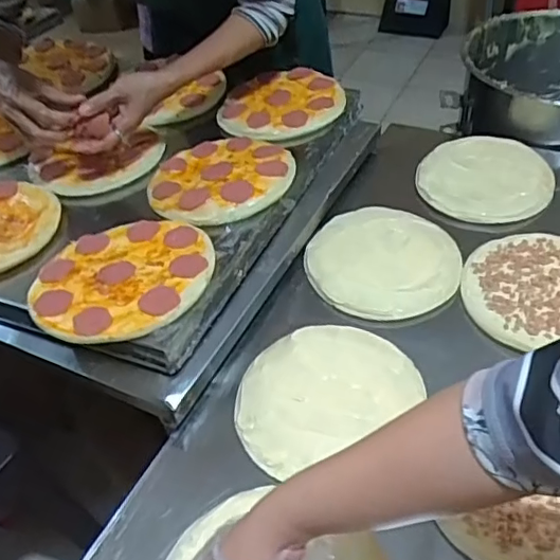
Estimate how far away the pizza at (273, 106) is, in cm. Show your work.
Edges: (217, 122), (345, 96)
Real span: about 20.9 cm
Span in the image = sqrt((345 - 217)^2 + (122 - 96)^2) = 131 px
Focal length: about 590 px
Depth = focal length * real span / span in the image = 590 * 20.9 / 131 = 94.1 cm
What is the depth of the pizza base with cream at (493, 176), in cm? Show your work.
Edges: (415, 172), (555, 189)
Real span: about 21.6 cm
Span in the image = sqrt((555 - 415)^2 + (189 - 172)^2) = 141 px
Depth = focal length * real span / span in the image = 590 * 21.6 / 141 = 90.4 cm
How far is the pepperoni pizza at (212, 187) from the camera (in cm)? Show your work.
Edges: (147, 194), (295, 170)
Real span: about 20.6 cm
Span in the image = sqrt((295 - 147)^2 + (194 - 170)^2) = 150 px
Depth = focal length * real span / span in the image = 590 * 20.6 / 150 = 81.0 cm
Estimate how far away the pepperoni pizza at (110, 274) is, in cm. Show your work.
Edges: (28, 310), (216, 257)
Real span: about 22.2 cm
Span in the image = sqrt((216 - 28)^2 + (310 - 257)^2) = 195 px
Depth = focal length * real span / span in the image = 590 * 22.2 / 195 = 67.2 cm
